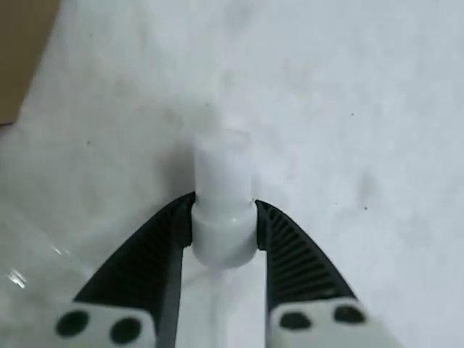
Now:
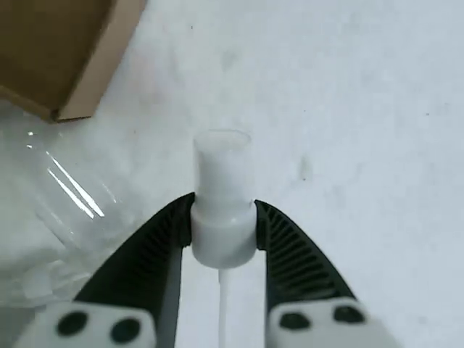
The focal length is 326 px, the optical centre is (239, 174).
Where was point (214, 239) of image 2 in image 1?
moved
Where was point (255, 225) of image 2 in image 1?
moved
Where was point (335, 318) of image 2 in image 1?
on the gripper
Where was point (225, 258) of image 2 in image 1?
moved
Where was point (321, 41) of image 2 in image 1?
out of view
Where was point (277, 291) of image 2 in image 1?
on the gripper
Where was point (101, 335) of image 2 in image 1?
on the gripper
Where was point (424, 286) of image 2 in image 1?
out of view
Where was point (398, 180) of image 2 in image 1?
out of view
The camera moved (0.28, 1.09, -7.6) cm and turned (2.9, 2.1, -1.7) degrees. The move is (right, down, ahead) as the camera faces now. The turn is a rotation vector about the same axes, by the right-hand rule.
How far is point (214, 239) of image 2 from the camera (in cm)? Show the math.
In image 1: it moved, so can't triangulate
Depth by eye ≈ 11.8 cm
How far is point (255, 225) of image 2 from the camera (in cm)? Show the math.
In image 1: it moved, so can't triangulate
Depth by eye ≈ 12.4 cm
